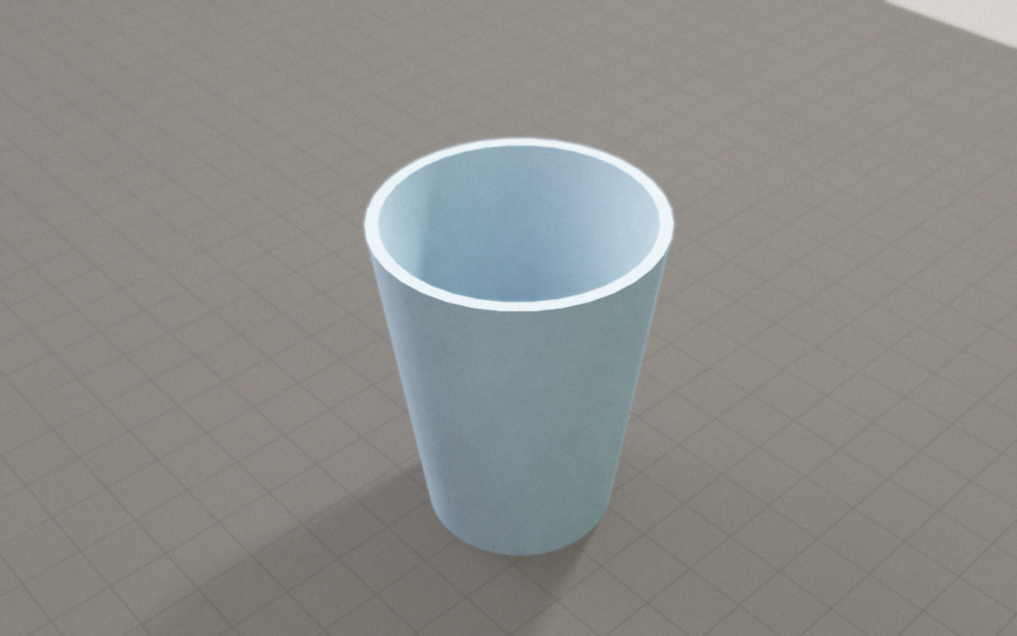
Q1. Determine whether the spot at (383, 93) or the spot at (556, 328) is closer to the camera.
A1. The spot at (556, 328).

Q2. How far is the spot at (609, 342) from where the picture was taken, in m?
A2. About 0.285 m.

Q3. What distance is the cup @ (519, 369) from the camera at, in m?
A3. About 0.282 m.

Q4. Give me the depth of the spot at (206, 243). Measure in m.
A4. About 0.451 m.

Q5. Say which is more distant from the camera: the spot at (196, 490) or the spot at (436, 294).
A5. The spot at (196, 490).

Q6. What's the z-distance of the spot at (677, 628) from the camera, in m?
A6. About 0.315 m.

Q7. dist the cup @ (519, 369) to the spot at (436, 294), in m?
A7. About 0.026 m.

